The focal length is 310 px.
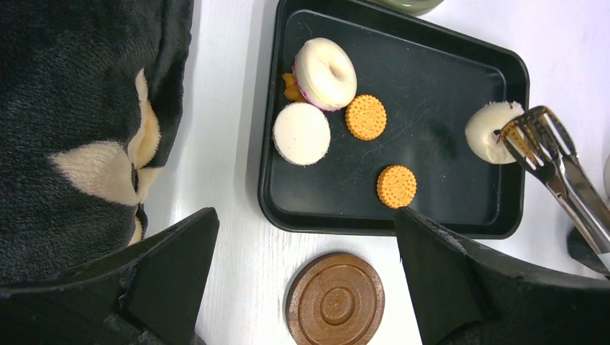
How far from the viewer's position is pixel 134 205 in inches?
6.94

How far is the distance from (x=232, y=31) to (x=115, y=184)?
0.199 m

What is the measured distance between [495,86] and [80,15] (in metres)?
0.452

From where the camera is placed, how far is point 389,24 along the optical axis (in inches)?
13.49

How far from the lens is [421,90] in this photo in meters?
0.371

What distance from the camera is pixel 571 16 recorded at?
18.55 inches

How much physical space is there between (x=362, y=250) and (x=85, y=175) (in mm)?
274

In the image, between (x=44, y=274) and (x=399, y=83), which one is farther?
(x=399, y=83)

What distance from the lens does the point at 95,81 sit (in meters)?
0.139

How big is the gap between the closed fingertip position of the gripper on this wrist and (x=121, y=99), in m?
0.112

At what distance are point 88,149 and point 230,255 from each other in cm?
18.2

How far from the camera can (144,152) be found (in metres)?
0.208

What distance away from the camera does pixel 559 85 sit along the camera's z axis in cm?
46.1

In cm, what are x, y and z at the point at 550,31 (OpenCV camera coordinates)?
(35.6, -20.9, 45.5)

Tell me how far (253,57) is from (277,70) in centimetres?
3.3

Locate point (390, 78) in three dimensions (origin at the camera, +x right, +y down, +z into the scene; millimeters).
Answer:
(92, -109, 356)

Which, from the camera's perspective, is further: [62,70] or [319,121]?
[319,121]

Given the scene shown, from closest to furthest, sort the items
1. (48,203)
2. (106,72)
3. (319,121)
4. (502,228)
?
(48,203) → (106,72) → (319,121) → (502,228)

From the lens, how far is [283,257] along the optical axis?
12.19 inches

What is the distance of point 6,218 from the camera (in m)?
0.105

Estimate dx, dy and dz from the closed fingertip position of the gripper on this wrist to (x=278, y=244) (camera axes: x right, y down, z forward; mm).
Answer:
(-30, 51, 158)

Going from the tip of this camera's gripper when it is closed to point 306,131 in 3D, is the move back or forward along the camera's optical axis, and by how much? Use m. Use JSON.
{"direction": "forward", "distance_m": 0.138}

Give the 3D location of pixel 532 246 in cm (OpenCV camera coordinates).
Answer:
(31.6, 10.4, 43.7)

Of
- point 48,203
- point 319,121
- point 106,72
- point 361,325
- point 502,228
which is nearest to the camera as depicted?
point 48,203

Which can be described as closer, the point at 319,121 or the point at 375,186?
the point at 319,121

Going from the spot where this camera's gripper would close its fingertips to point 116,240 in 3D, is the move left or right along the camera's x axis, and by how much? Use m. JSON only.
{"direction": "left", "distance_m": 0.094}

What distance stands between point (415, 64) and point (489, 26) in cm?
13.9
